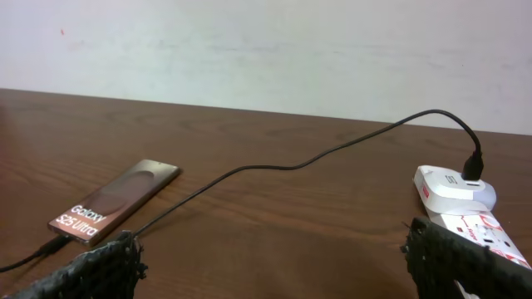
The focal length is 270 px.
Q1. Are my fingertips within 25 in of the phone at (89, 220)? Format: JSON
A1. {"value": true}

